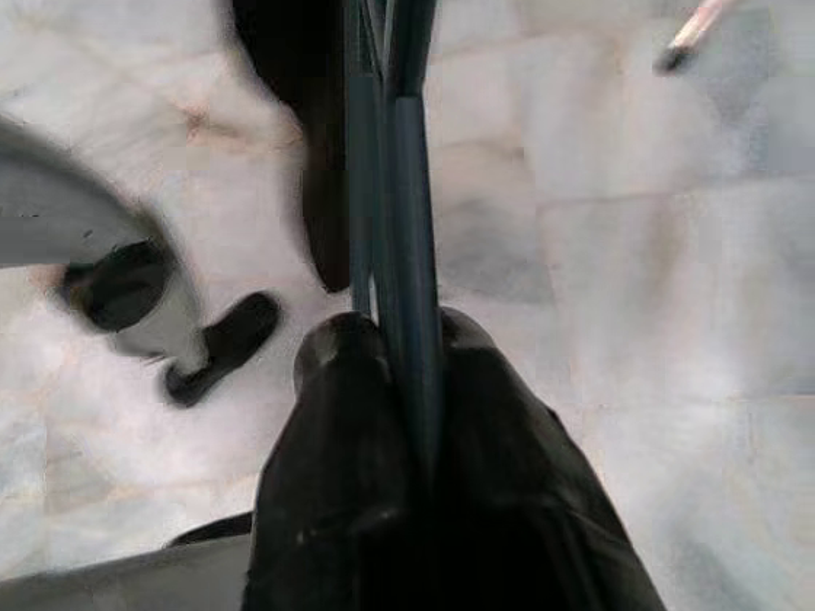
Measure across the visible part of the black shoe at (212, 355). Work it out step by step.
Real size ≈ 17.7 cm
Edges: (167, 393), (276, 303)
Size in pixels = √((276 − 167)² + (393 − 303)²) = 141 px
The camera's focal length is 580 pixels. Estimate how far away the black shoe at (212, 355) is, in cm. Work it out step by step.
Depth = focal length × real size / size in pixels = 580 × 17.7 / 141 = 72.8 cm
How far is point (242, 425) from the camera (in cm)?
72.4
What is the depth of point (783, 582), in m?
0.613
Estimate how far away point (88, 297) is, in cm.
38.0
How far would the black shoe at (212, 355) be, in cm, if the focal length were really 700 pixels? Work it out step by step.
Depth = focal length × real size / size in pixels = 700 × 17.7 / 141 = 87.9 cm
